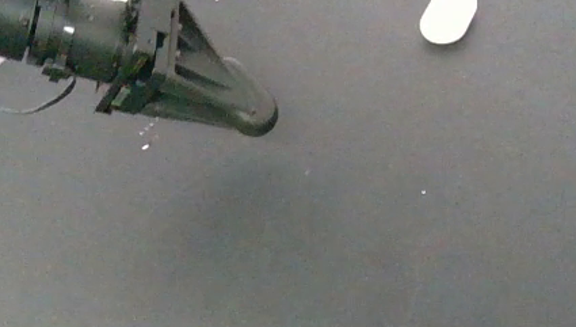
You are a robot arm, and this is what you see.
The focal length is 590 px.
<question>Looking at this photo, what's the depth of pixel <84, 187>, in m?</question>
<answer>0.496 meters</answer>
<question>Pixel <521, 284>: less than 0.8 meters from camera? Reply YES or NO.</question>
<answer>YES</answer>
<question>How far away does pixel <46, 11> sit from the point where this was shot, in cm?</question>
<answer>35.2 centimeters</answer>
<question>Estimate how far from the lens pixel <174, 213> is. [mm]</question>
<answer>454 millimeters</answer>
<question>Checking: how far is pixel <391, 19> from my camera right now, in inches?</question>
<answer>22.2 inches</answer>
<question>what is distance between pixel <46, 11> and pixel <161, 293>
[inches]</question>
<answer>7.7 inches</answer>
